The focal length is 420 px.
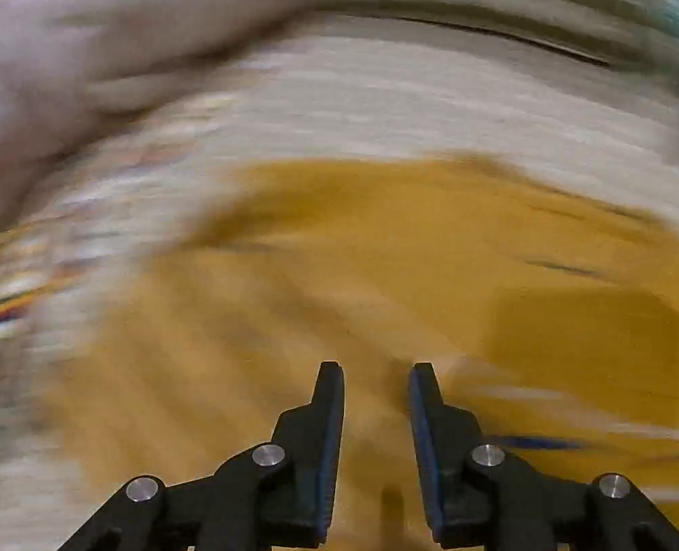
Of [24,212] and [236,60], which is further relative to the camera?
[236,60]

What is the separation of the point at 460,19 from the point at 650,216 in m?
0.307

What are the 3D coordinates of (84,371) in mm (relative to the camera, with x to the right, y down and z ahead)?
(-161, 60, 223)

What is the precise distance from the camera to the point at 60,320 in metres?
0.255

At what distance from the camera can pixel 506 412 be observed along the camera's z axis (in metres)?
0.165

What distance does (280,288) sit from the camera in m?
0.230

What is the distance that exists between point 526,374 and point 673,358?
80 mm

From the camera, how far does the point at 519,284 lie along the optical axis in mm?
201

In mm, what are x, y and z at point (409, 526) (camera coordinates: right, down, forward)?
(26, 101, 144)

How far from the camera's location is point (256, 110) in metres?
0.359

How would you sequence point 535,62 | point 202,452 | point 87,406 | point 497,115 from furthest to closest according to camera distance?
point 535,62
point 497,115
point 87,406
point 202,452

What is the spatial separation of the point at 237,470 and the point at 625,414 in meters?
0.164

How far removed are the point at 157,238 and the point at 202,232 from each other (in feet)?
0.140

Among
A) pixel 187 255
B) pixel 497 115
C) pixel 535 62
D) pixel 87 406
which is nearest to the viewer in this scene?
pixel 87 406

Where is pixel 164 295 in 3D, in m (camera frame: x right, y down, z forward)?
(-0.107, 0.012, 0.240)

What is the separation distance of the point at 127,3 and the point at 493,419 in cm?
48.0

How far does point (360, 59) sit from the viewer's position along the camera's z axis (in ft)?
1.263

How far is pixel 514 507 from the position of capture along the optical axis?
0.062 meters

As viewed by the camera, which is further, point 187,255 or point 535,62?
point 535,62

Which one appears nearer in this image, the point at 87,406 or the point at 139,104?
the point at 87,406

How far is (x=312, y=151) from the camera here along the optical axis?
30.7cm

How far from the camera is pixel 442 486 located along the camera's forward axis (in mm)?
74

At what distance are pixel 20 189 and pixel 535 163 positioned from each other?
1.737ft
